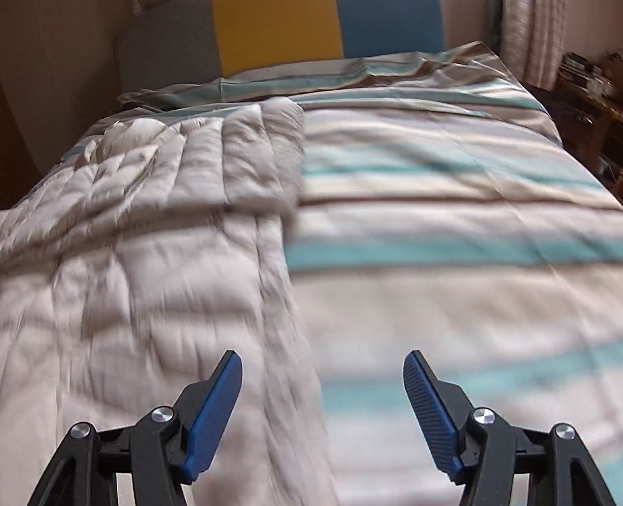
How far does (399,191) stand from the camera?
0.27 meters

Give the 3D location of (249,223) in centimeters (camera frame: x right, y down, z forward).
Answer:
(-4.5, -2.2, 21.8)

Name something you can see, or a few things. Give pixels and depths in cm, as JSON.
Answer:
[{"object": "jacket", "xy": [125, 272], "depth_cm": 17.5}, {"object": "folded sleeve", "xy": [262, 150], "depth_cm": 26.8}]

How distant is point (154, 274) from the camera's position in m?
0.17

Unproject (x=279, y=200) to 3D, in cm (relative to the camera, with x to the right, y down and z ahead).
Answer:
(-2.5, -4.2, 23.4)

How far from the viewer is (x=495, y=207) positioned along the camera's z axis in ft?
0.80

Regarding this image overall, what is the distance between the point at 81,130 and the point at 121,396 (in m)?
1.48

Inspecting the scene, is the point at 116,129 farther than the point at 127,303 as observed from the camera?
Yes

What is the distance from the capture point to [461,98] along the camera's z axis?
0.58 meters

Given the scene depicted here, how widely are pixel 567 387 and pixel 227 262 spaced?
0.23m

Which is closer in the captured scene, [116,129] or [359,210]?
[359,210]

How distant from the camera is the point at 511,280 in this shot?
18.7cm

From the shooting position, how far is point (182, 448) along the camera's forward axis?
5.5 cm

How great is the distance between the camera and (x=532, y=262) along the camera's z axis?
7.69 inches

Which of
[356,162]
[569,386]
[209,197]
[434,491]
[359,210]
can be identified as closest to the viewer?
[434,491]

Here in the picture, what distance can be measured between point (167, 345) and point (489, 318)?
0.19 meters

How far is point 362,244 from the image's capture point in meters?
0.22

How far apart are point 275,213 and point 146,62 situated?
0.97 m
